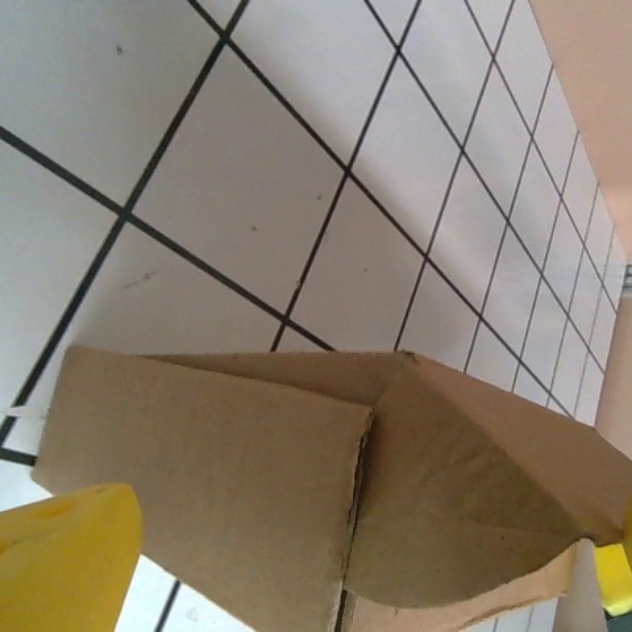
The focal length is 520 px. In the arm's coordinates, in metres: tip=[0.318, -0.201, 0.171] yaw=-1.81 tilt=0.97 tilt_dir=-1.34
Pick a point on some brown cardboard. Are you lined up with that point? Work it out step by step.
Brown cardboard: at (223, 454)
Where the gripper would land if lowered straight down: (294, 480)
Error right in the image ≈ 0.005 m (as if seen from straight overhead; perspective puts the point's pixel left of the landing spot)
Error up in the image ≈ -0.002 m
Image right, in the arm's axes = (cos(yaw), sin(yaw)) = (cos(-1.81), sin(-1.81)) = (-0.237, -0.972)
Image up, in the arm's axes = (-sin(yaw), cos(yaw)) = (0.972, -0.237)
Move = error right * image right + error up * image up = 0.005 * (-0.237, -0.972) + (-0.002) * (0.972, -0.237) = (-0.003, -0.004) m
Goal = tip + move = (0.318, -0.201) + (-0.003, -0.004) = (0.315, -0.205) m
Length of the move = sqrt((-0.003)^2 + (-0.004)^2) = 0.005 m
Lined up (within 0.02 m)? 0.005 < 0.02, so yes
